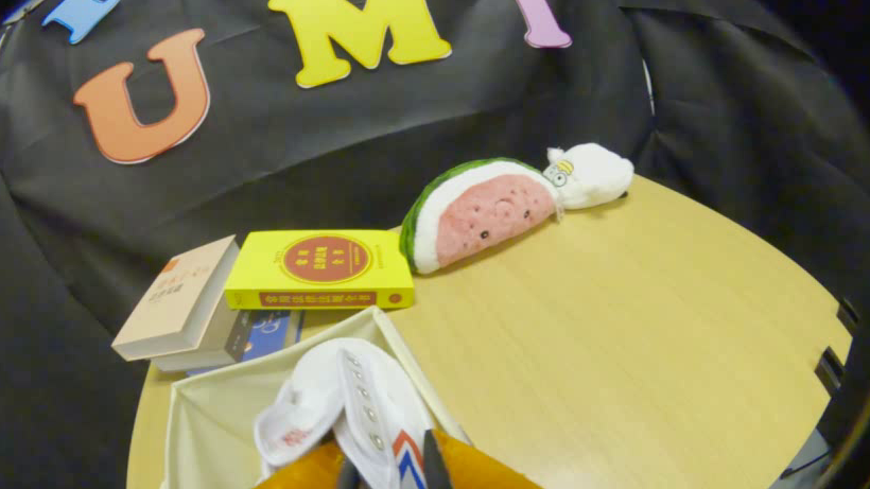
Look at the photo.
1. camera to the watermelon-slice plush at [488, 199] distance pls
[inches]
~19.0 inches.
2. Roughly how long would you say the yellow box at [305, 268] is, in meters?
~0.255 meters.
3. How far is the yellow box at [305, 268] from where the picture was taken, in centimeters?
~46.6 centimeters.
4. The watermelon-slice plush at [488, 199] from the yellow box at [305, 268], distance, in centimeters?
~29.0 centimeters.
